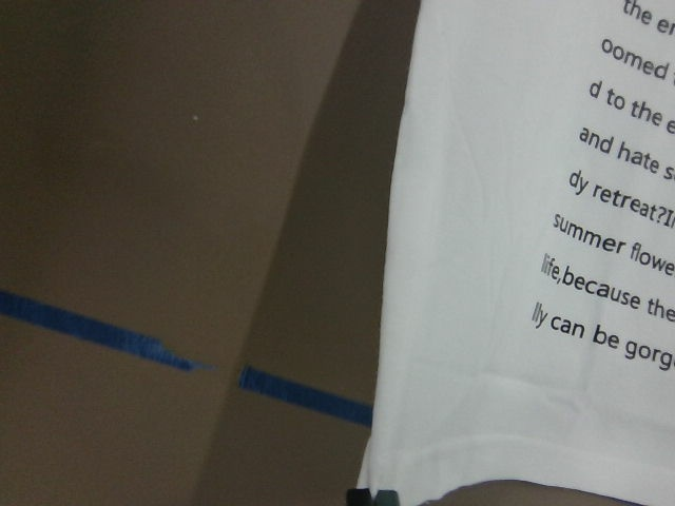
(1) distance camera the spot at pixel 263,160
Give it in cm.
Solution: 22.1 cm
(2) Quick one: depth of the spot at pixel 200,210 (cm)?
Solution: 21.7 cm
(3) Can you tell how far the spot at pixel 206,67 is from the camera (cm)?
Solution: 21.5 cm
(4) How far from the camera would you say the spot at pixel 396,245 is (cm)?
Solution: 19.8 cm
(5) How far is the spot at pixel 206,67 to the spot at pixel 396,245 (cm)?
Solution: 11.4 cm
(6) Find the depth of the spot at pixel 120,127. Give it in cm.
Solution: 21.1 cm
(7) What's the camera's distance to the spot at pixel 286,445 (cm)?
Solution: 22.7 cm
